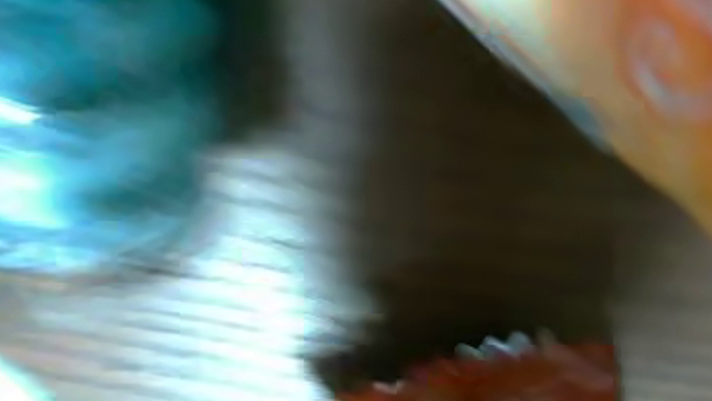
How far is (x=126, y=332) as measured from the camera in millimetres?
112

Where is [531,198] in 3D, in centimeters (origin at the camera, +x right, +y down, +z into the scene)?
(2.7, 0.0, 9.5)

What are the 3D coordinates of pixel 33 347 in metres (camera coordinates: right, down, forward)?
(-0.057, 0.026, 0.116)

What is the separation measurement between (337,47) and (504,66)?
0.079 ft

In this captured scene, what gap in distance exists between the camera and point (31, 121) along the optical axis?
0.223 ft

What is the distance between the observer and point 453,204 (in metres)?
0.097

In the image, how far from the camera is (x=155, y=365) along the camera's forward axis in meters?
0.113

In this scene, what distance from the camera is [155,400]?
0.115 meters

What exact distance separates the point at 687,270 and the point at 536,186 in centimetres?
2.8

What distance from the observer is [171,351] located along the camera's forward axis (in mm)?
112

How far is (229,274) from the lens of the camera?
10.6 cm

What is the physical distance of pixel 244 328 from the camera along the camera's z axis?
109 mm

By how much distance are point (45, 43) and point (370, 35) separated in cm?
4.2

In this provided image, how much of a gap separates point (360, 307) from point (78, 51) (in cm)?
5.7

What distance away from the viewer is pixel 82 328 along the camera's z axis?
113mm

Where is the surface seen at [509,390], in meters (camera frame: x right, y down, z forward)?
(0.024, 0.030, 0.095)

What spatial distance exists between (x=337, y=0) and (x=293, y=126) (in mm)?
19

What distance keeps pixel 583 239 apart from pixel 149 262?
0.071 m
